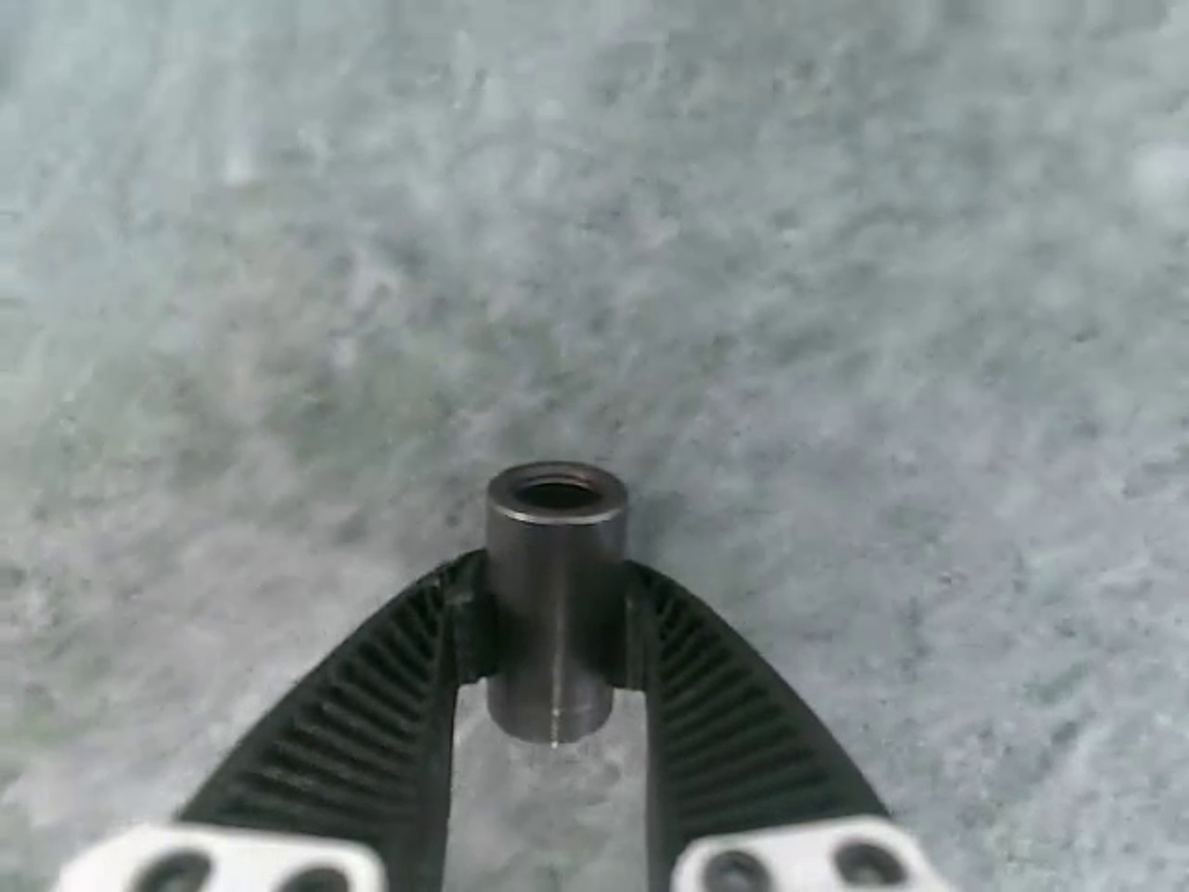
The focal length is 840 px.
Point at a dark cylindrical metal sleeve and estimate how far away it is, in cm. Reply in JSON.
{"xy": [554, 511], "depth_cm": 10.6}
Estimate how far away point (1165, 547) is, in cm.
12.4
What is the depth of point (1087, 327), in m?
0.12
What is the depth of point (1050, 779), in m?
0.13
